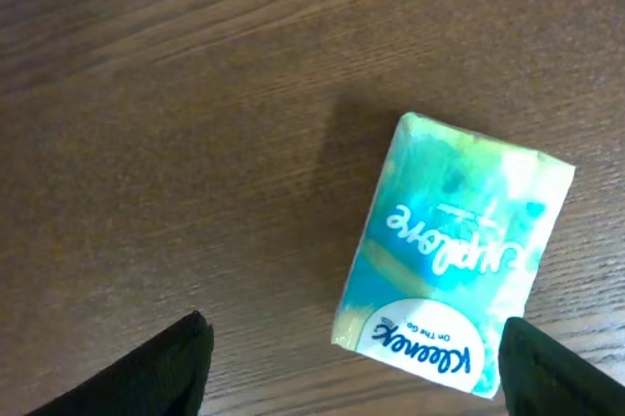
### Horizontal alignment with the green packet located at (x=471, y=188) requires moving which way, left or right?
Right

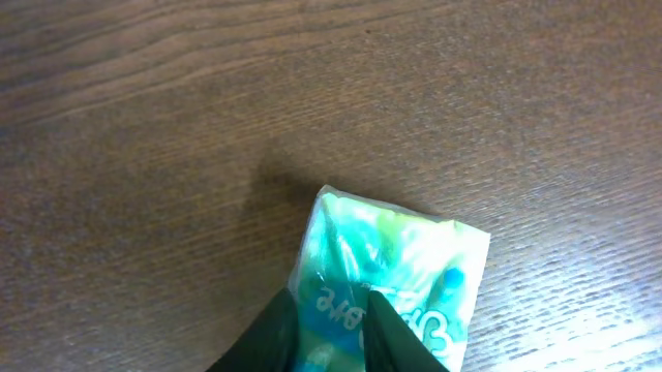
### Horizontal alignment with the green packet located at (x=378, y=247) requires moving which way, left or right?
Right

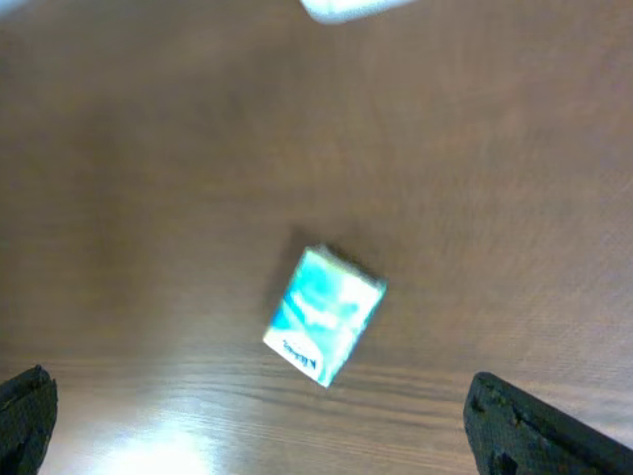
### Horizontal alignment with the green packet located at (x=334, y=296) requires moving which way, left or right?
Right

